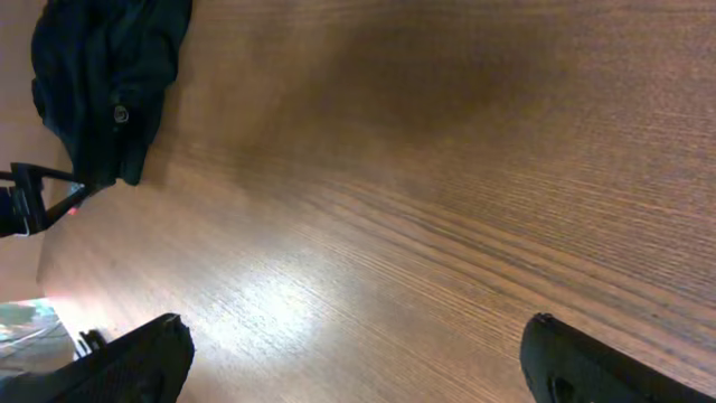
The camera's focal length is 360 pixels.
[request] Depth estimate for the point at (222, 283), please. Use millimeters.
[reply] 392 millimeters
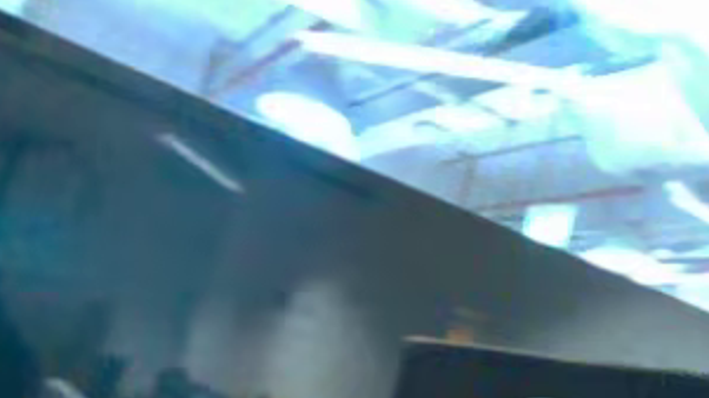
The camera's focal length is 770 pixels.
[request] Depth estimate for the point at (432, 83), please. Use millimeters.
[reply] 587 millimeters
